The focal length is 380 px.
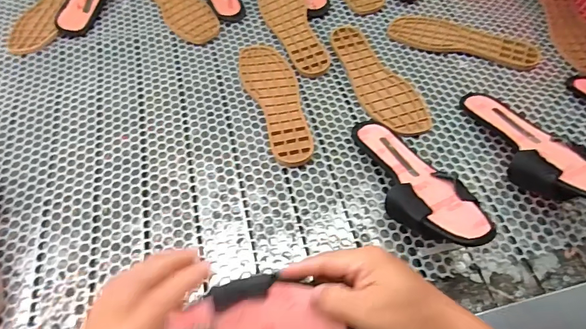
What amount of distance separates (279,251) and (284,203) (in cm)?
6.8

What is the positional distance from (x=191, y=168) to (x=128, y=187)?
0.088m

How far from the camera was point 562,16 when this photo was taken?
28.86 inches

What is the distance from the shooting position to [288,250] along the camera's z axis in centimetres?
47.6

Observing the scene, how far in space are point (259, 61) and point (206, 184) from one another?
0.256 meters

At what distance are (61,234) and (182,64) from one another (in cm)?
33.3

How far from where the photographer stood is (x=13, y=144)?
1.813 ft

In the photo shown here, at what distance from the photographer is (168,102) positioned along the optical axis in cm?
60.5

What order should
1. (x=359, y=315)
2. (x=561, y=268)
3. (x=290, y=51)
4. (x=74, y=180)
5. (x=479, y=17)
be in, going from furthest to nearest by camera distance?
(x=479, y=17)
(x=290, y=51)
(x=74, y=180)
(x=561, y=268)
(x=359, y=315)

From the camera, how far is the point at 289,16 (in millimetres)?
705

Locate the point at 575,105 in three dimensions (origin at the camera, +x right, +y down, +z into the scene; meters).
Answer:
(0.456, -0.096, 0.621)

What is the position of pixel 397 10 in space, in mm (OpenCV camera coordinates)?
(203, -302, 746)

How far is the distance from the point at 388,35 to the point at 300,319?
565mm

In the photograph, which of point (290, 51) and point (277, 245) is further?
point (290, 51)

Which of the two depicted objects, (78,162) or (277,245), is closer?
(277,245)

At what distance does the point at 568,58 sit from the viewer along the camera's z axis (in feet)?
2.234

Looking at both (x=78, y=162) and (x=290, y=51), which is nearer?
(x=78, y=162)

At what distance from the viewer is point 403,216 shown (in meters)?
0.446

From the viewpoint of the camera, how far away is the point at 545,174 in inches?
18.74

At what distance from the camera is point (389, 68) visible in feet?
2.150

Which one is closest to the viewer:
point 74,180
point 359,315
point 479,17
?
point 359,315

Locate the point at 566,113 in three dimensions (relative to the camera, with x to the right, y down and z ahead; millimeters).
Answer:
(436, -82, 614)

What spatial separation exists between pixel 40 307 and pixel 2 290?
4.9 cm
